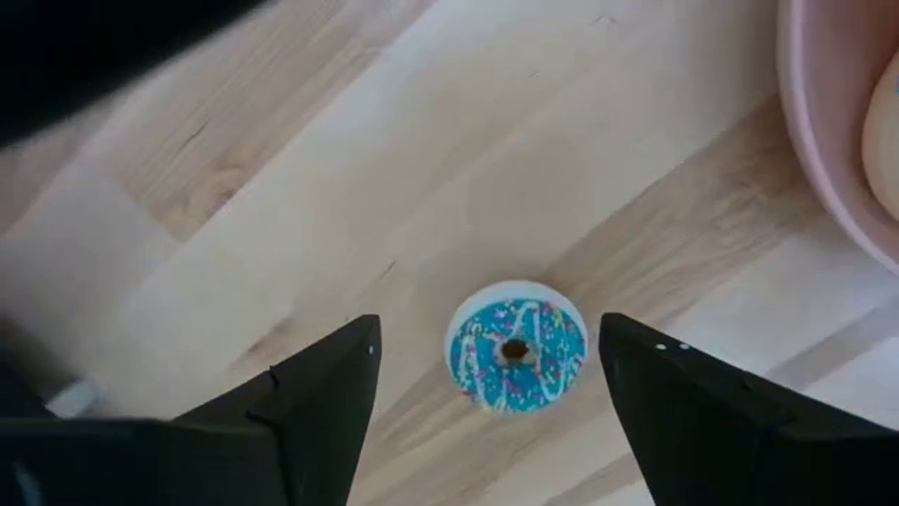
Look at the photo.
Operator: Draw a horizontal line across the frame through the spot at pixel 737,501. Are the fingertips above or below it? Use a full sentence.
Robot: The fingertips appear above the spot at pixel 737,501 in the frame.
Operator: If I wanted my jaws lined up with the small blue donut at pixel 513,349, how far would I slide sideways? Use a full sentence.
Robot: With respect to the gripper tips, the lateral displacement of the small blue donut at pixel 513,349 is 1 cm right.
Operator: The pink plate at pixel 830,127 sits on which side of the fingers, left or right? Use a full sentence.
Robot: Measured against the claw, the pink plate at pixel 830,127 lies right.
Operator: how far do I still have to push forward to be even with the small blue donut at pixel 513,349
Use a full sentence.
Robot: Along the gripper's pointing direction, the small blue donut at pixel 513,349 lies ahead of the fingertips by 4 cm.
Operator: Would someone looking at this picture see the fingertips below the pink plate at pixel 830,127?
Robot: Yes.
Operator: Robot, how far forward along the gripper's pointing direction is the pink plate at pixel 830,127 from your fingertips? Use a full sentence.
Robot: The gripper's remaining advance to be level with the pink plate at pixel 830,127 is 4 cm.
